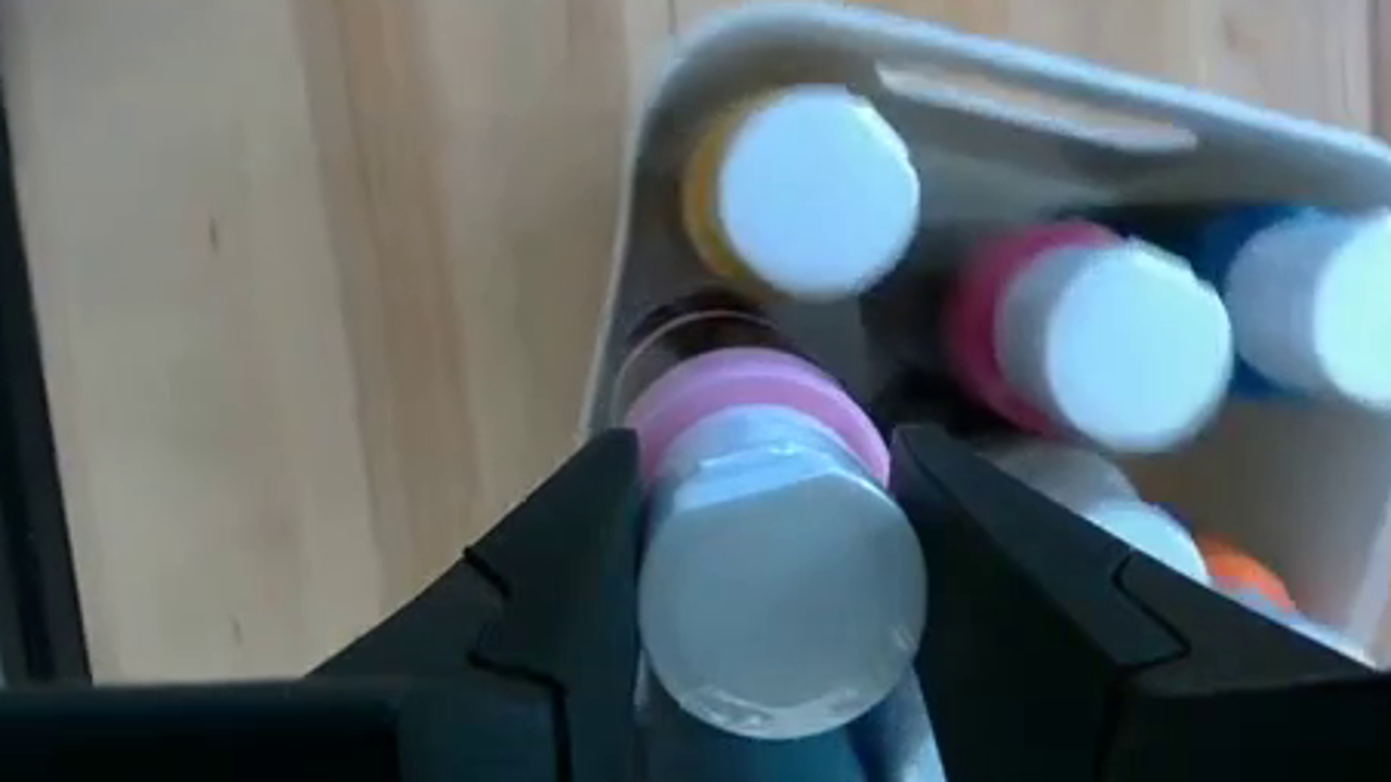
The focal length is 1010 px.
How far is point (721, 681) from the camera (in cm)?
8.9
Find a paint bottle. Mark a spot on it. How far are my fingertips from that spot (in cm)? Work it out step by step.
Where the fingertips would meet: at (791, 479), depth ≈ 10.9 cm
Paint bottle: at (1084, 318), depth ≈ 13.6 cm
Forward = object depth − fingertip depth = 13.6 − 10.9 = 2.7 cm
Right of the fingertips ≈ 4.3 cm
Down from the fingertips ≈ -1.7 cm
Straight-line distance = √(forward² + right² + down²) = √(2.7² + 4.3² + (-1.7)²) = 5.4 cm
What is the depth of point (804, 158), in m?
0.132
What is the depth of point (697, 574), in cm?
8.8
